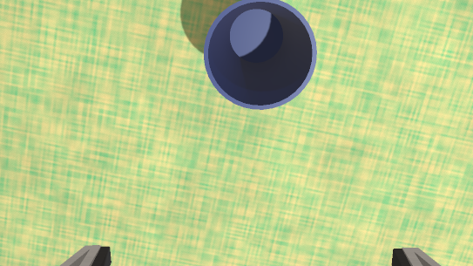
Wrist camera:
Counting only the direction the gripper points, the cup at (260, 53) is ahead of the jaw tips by 33.0 centimeters.
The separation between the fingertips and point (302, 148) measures 35.1 centimeters.
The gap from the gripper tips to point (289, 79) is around 25.4 centimeters.
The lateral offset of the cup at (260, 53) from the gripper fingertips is 0.8 centimeters to the right.
